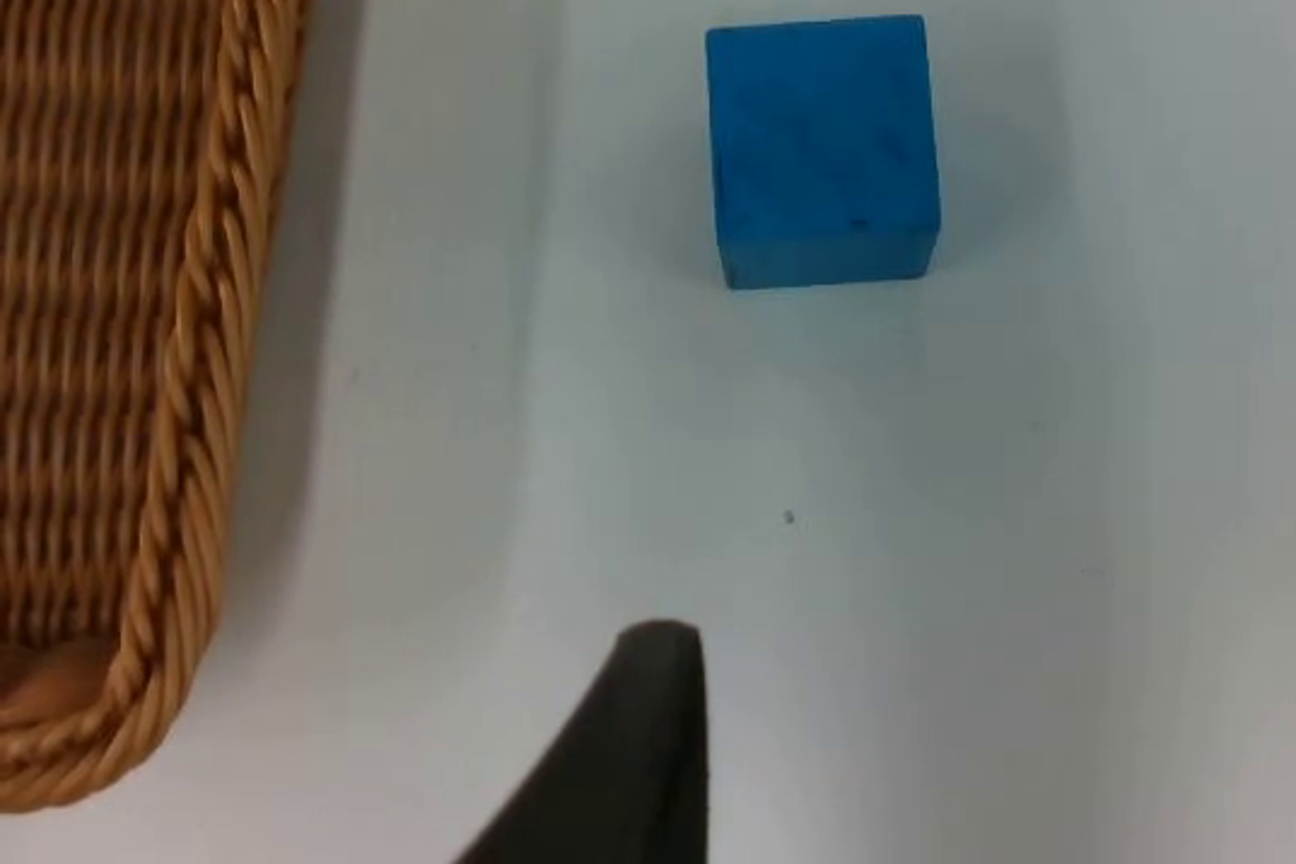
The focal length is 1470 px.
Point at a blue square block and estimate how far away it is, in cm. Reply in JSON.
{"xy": [816, 104], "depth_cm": 32.1}
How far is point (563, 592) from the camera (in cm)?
35.0
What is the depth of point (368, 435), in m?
0.360
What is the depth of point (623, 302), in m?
0.366
